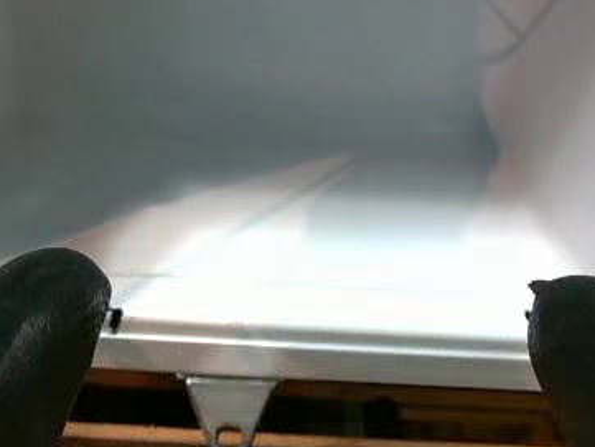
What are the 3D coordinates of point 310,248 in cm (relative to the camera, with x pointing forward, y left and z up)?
(34.1, -0.6, -1.3)

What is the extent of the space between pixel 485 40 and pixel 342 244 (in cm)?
16.6

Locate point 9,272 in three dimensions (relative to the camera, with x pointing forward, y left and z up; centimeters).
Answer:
(8.4, 3.7, -0.6)

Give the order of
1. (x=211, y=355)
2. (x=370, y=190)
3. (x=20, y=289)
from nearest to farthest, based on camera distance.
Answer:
(x=20, y=289) < (x=211, y=355) < (x=370, y=190)

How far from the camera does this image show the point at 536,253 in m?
0.343

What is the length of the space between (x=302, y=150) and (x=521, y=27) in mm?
146

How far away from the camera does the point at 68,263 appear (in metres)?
0.094

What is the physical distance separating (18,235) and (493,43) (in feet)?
0.965

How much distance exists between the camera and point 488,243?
352mm

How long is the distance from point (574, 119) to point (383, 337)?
143 millimetres

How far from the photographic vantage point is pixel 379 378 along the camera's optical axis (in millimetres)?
313

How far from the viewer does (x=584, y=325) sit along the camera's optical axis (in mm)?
88

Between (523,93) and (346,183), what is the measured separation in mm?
111

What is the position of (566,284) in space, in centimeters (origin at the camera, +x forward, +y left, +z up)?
(9.5, -3.7, -0.9)

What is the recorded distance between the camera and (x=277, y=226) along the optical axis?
1.163 ft

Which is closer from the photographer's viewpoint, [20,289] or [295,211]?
[20,289]

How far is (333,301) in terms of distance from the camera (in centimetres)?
31.5

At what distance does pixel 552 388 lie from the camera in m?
0.096

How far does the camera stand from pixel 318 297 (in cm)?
31.5

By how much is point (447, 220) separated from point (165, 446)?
0.624 feet

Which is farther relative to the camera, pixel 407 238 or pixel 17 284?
pixel 407 238

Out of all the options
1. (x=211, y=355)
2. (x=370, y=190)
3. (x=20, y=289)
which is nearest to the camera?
(x=20, y=289)
